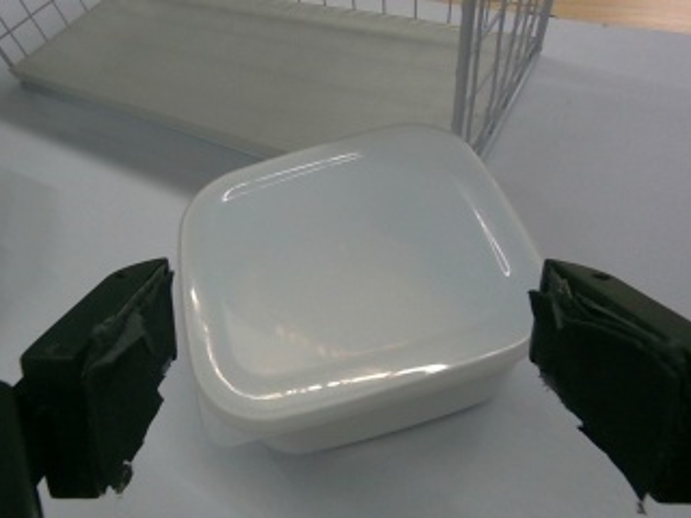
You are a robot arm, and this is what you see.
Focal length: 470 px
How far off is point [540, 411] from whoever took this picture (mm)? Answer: 199 millimeters.
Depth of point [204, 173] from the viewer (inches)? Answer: 11.8 inches.
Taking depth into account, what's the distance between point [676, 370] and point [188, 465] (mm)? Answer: 189 millimeters.
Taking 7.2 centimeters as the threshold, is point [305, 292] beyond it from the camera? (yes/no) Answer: Yes.
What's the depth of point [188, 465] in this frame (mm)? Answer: 199 millimeters.
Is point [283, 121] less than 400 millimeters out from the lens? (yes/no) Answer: Yes.
